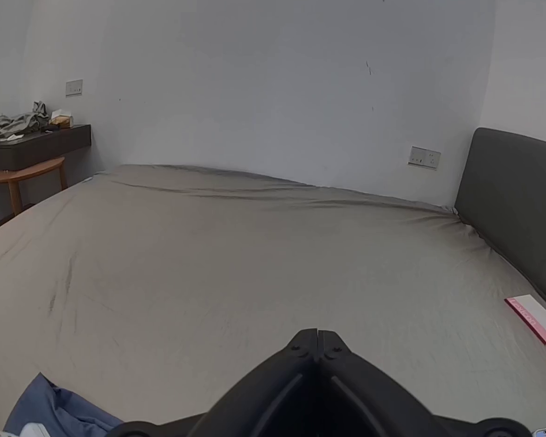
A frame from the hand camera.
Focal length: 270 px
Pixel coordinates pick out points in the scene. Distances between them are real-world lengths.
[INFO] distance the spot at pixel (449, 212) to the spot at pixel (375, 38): 40.0 inches
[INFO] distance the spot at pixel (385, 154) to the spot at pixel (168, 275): 45.8 inches
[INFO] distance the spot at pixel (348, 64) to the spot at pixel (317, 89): 8.1 inches
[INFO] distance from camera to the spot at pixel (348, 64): 44.2 inches
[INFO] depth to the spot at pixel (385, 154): 50.0 inches
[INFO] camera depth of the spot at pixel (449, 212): 48.9 inches
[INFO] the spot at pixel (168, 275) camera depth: 23.9 inches
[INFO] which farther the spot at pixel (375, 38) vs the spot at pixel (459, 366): the spot at pixel (375, 38)
